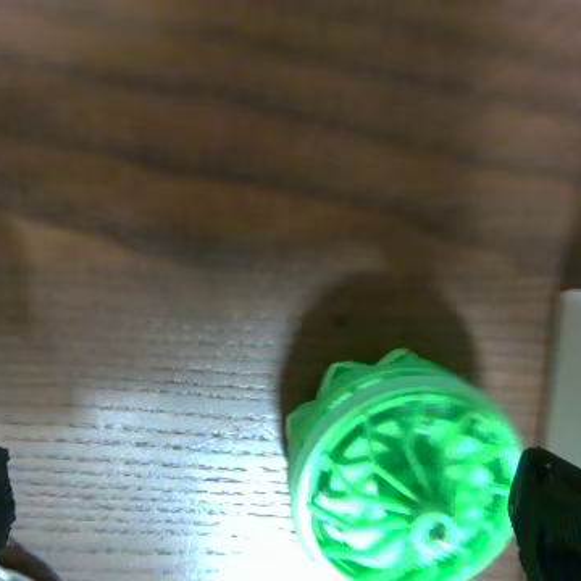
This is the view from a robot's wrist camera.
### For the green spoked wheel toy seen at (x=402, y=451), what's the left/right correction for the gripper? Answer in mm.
Right: 31 mm.

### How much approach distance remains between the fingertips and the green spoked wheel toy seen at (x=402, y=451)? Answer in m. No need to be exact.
About 0.01 m.

